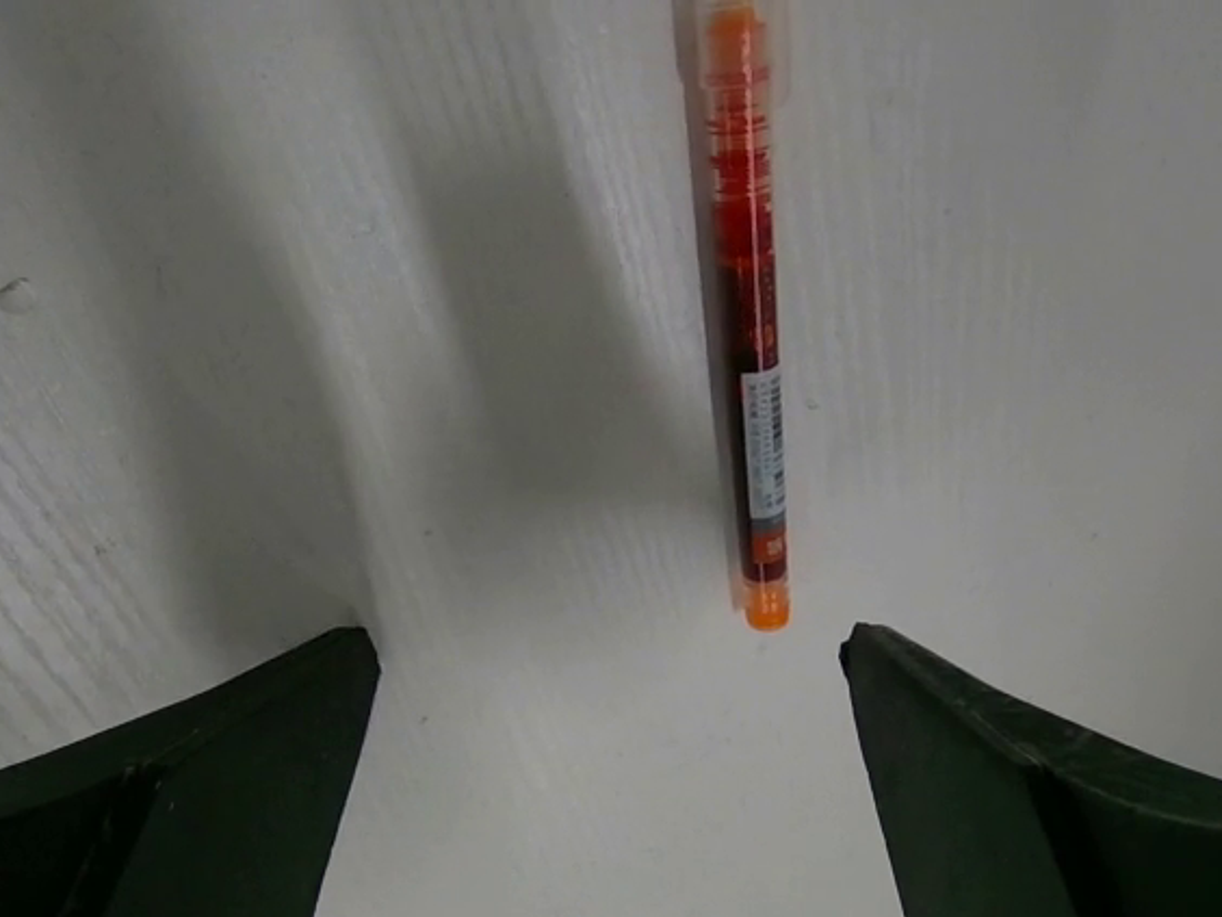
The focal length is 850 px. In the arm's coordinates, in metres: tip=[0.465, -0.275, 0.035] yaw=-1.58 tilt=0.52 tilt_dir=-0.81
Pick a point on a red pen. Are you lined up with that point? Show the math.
Red pen: pixel (735, 37)
Going straight down, the gripper lands at: (578, 581)
Gap right in the image ≈ 0.028 m
Gap up in the image ≈ 0.089 m
Image right, in the arm's axes = (cos(yaw), sin(yaw)) = (cos(-1.58), sin(-1.58)) = (-0.009, -1.000)
Image up, in the arm's axes = (-sin(yaw), cos(yaw)) = (1.000, -0.009)
Move = gap right × image right + gap up × image up = 0.028 × (-0.009, -1.000) + 0.089 × (1.000, -0.009) = (0.089, -0.029) m
New position = tip + move = (0.465, -0.275) + (0.089, -0.029) = (0.554, -0.304) m
Distance to move = √(0.089² + (-0.029)²) = 0.094 m
Lined up (within 0.02 m)? 0.094 ≥ 0.02, so no
